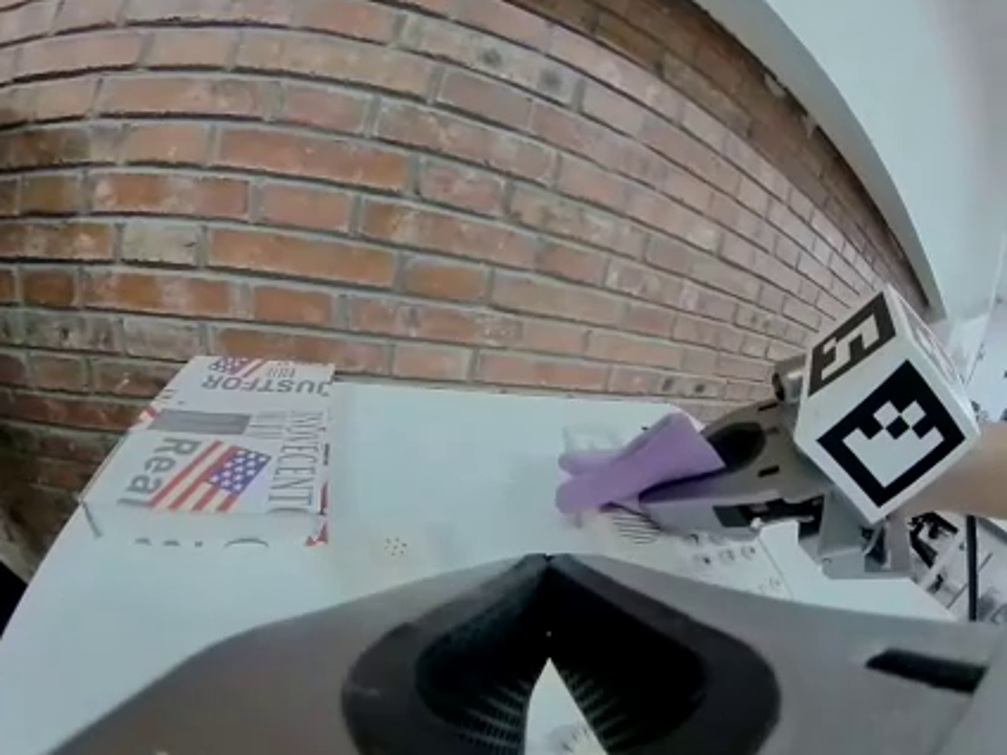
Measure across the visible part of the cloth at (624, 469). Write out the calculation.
Physical size ≈ 10.9 cm
Edges: (557, 496), (704, 439)
Apparent size = √((704 − 557)² + (496 − 439)²) = 158 px
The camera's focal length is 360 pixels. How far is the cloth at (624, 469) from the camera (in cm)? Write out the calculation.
Distance from the camera = focal length × physical size ÷ apparent size = 360 × 10.9 ÷ 158 = 24.8 cm
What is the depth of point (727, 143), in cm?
54.2
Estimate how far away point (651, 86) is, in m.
0.449
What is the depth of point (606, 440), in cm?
34.1
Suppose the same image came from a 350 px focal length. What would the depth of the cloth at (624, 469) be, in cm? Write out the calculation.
Distance from the camera = focal length × physical size ÷ apparent size = 350 × 10.9 ÷ 158 = 24.1 cm
